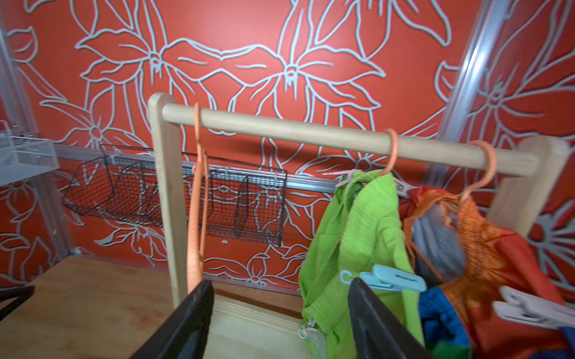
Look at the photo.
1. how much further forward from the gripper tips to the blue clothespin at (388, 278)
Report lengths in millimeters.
The blue clothespin at (388, 278): 62 millimeters.
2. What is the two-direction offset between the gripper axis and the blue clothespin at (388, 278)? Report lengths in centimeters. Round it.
It's 10 centimeters right and 7 centimeters down in the gripper's frame.
